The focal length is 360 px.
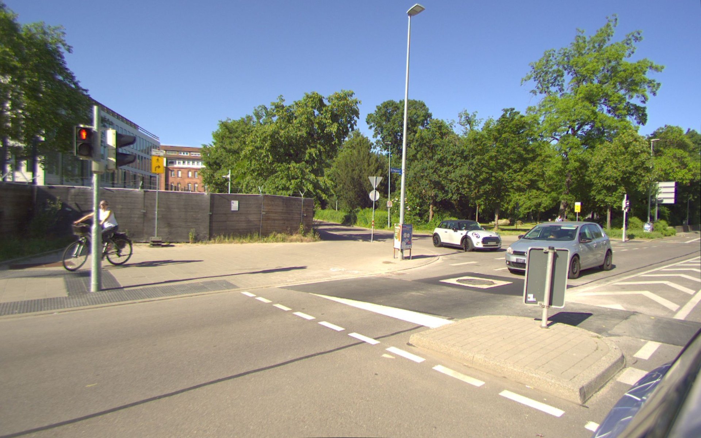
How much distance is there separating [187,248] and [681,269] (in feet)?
53.7

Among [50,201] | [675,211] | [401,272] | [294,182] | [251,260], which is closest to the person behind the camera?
[401,272]

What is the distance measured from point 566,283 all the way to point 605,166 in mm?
30406

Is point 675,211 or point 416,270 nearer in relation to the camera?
point 416,270

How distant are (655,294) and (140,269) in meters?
11.6

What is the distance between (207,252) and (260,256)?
2.12 m

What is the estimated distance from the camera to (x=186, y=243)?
15378 millimetres

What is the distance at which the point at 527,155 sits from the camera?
115 ft

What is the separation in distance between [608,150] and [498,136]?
9138 millimetres

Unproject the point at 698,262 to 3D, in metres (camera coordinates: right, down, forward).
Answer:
(12.54, 1.62, 12.89)

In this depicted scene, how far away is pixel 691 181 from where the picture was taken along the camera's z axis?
47.0m

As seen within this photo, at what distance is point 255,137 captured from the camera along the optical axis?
760 inches

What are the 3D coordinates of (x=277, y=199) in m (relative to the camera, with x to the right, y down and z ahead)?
(-3.32, -0.70, 17.52)

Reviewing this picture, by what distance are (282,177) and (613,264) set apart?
15.0 metres

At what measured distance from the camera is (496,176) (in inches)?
1362

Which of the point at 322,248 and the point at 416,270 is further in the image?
the point at 322,248

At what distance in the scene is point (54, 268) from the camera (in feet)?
29.1

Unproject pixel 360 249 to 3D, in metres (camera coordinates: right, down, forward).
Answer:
(0.61, 1.42, 15.49)

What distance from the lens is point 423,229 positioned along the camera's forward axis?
35.1 meters

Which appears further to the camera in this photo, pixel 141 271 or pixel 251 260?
pixel 251 260

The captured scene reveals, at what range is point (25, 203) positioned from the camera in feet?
41.1

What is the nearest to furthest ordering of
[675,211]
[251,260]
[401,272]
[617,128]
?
[401,272] < [251,260] < [617,128] < [675,211]

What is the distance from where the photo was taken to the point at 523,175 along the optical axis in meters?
32.3
